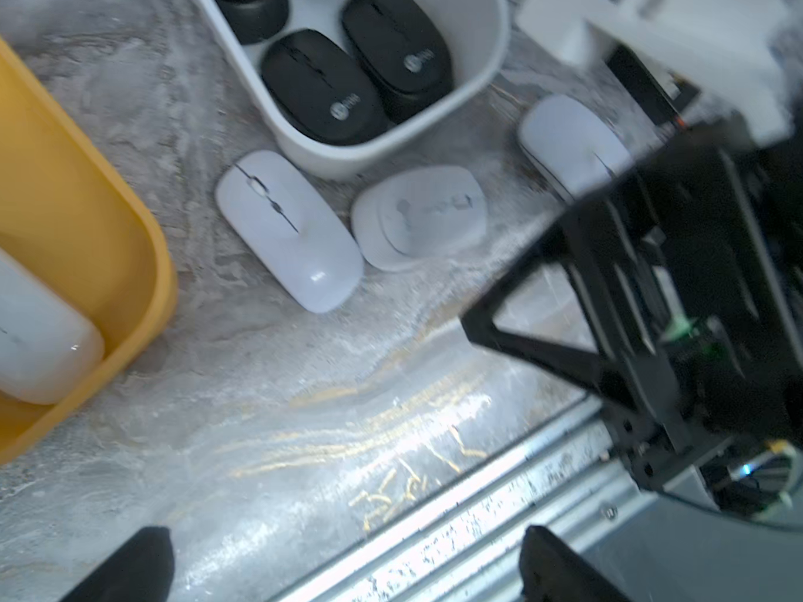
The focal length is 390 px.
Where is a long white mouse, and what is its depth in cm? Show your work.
Pixel: (568, 142)
Edge pixels: (539, 170), (602, 121)
Apparent size = √((602 - 539)² + (170 - 121)²) = 80 px
Physical size ≈ 5.9 cm
Distance = focal length × physical size / apparent size = 390 × 5.9 / 80 = 28.8 cm
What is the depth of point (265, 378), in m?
0.27
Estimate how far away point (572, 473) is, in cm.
30.2
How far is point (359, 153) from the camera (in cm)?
22.3
